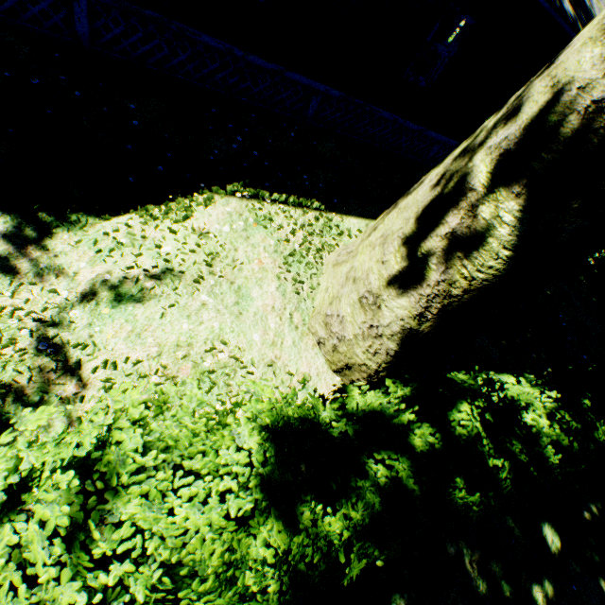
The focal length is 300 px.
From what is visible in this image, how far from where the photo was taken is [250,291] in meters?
4.12

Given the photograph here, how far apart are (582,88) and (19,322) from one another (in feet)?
18.1

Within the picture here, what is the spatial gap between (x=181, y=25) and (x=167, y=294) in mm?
5813

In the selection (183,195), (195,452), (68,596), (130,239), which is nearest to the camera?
(68,596)

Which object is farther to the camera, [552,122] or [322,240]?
[322,240]

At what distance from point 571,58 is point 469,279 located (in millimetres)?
1944

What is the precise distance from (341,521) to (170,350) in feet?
7.66

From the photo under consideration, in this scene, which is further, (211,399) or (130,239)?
(130,239)

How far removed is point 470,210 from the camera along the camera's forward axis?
3.00 metres

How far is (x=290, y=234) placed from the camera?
508 centimetres

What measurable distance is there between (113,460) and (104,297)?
8.16ft

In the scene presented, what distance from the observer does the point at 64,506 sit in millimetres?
1335

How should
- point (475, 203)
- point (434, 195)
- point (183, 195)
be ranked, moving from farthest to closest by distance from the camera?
point (183, 195), point (434, 195), point (475, 203)

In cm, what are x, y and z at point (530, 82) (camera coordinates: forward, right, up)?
(289, 218, 210)

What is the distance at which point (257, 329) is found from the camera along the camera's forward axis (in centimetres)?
387

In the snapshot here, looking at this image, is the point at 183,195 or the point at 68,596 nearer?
the point at 68,596

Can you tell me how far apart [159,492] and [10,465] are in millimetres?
691

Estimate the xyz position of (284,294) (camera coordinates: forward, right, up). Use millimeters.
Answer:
(4359, -266, 116)

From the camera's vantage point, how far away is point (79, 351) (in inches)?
128

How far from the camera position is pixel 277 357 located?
3.79 m

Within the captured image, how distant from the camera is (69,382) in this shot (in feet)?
10.2

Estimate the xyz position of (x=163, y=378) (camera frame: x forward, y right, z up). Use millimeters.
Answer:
(3152, -1453, -793)

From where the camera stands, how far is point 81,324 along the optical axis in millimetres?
3389
